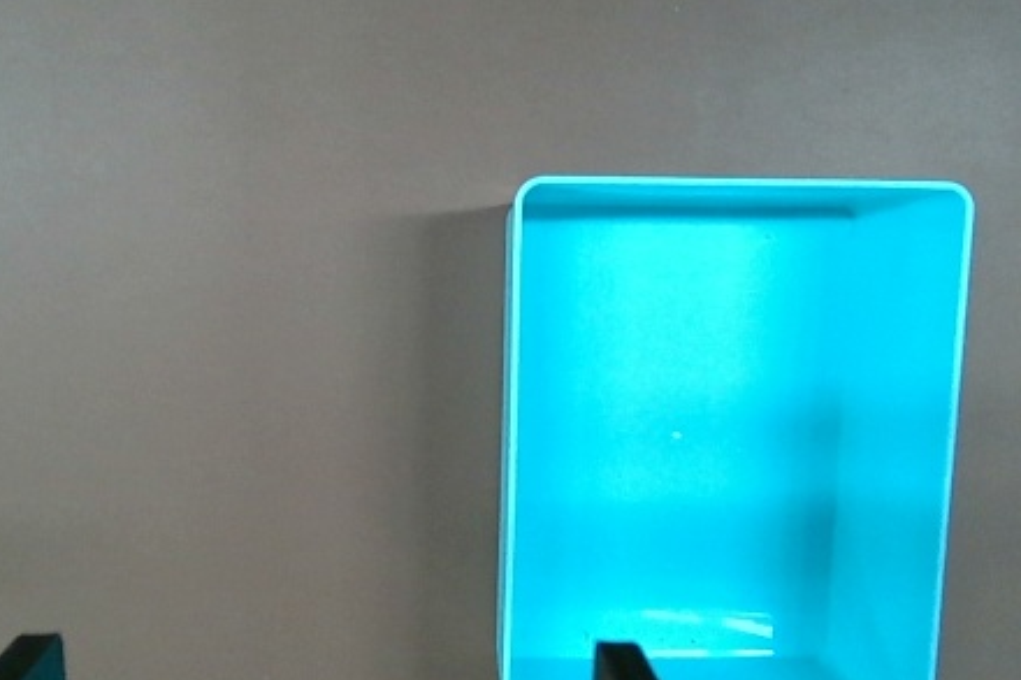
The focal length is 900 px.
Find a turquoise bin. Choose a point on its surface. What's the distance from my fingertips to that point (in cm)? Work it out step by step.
Where the fingertips would meet: pixel (338, 660), depth ~ 16.4 cm
Turquoise bin: pixel (734, 351), depth ~ 57.6 cm
Ahead = object depth - fingertip depth = 57.6 - 16.4 = 41.2 cm
Right of the fingertips ~ 22.7 cm
Down from the fingertips ~ -4.8 cm
Straight-line distance = sqrt(ahead**2 + right**2 + down**2) = sqrt(41.2**2 + 22.7**2 + (-4.8)**2) = 47.3 cm
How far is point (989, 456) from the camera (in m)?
0.587
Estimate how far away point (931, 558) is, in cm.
51.0
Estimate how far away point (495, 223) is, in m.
0.567
